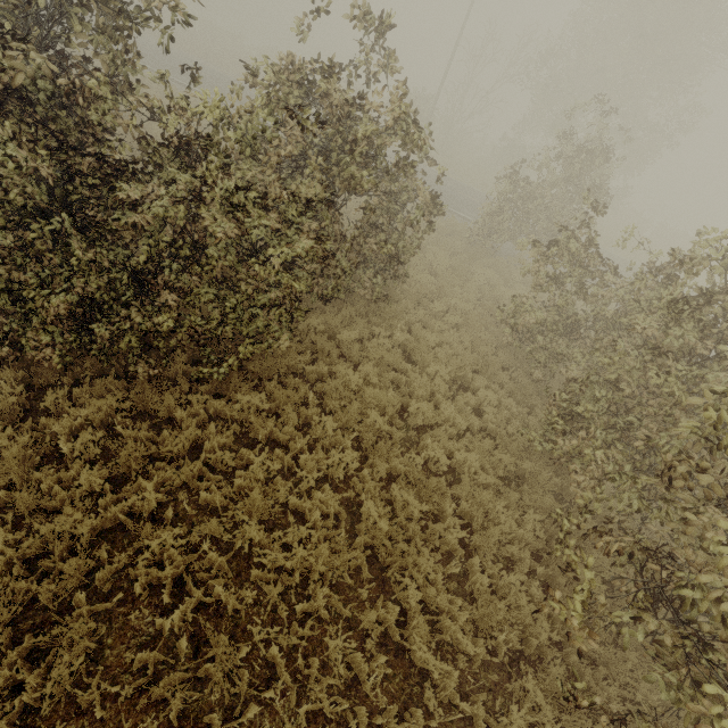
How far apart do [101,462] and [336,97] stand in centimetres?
637

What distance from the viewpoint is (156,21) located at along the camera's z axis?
505cm

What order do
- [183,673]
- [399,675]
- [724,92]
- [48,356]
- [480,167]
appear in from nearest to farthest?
[183,673], [399,675], [48,356], [480,167], [724,92]

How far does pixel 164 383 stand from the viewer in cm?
611

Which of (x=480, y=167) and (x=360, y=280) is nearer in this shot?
(x=360, y=280)

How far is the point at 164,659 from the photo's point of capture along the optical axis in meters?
4.04

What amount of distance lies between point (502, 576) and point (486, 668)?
135 cm

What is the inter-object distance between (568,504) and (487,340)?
16.8ft

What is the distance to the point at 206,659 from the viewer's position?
4176 millimetres

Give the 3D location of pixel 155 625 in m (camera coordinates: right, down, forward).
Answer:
(-2.44, 3.05, 4.25)

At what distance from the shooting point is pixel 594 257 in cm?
823

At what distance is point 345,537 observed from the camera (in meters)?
5.41

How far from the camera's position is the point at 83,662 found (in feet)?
12.7

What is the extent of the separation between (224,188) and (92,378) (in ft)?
14.3

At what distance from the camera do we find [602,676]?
4980mm

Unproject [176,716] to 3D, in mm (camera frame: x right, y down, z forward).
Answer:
(-1953, 3674, 3799)

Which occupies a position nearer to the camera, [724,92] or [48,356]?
[48,356]

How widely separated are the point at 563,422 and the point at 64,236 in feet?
26.6

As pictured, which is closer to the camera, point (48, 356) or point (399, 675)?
point (399, 675)

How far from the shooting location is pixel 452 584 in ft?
17.9

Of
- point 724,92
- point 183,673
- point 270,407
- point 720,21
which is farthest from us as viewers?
point 724,92

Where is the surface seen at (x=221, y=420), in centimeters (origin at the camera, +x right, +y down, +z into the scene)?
(-254, 100, 647)
